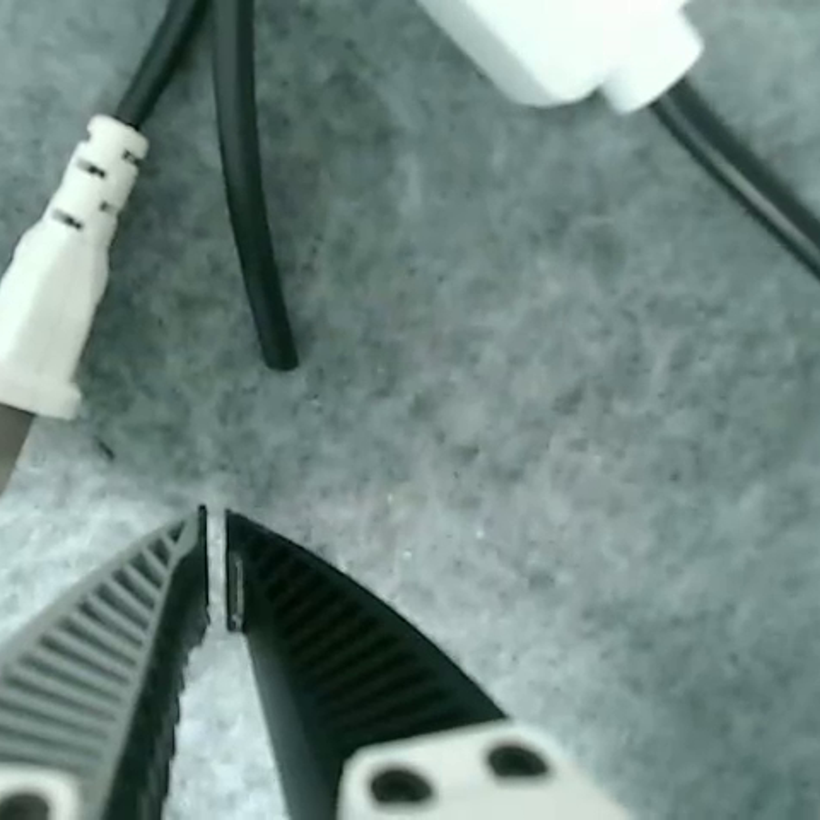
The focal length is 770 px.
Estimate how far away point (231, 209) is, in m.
0.106
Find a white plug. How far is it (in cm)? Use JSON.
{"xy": [550, 52], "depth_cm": 8.4}
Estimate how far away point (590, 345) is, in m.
0.116
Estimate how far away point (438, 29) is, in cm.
10.2
